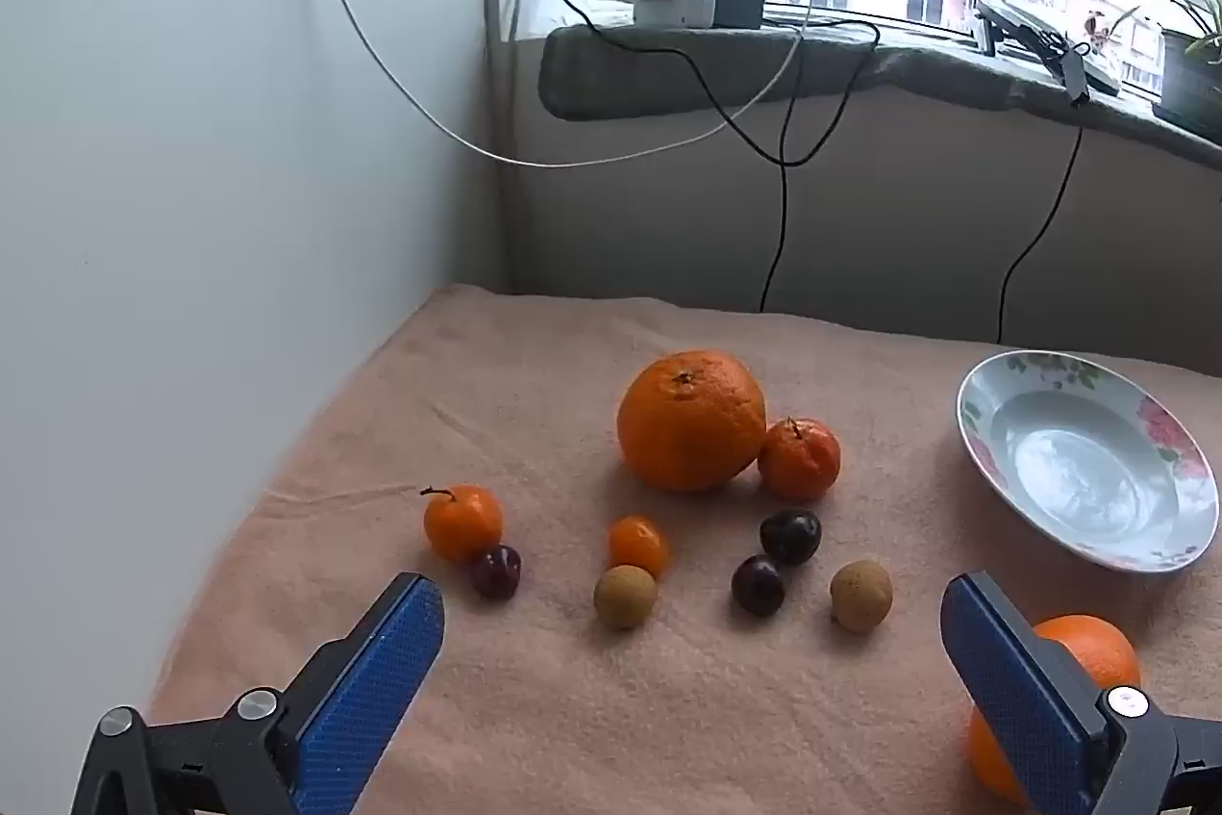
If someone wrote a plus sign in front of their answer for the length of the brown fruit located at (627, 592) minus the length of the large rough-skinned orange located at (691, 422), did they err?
Yes.

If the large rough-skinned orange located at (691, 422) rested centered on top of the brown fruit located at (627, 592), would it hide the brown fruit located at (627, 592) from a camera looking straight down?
Yes.

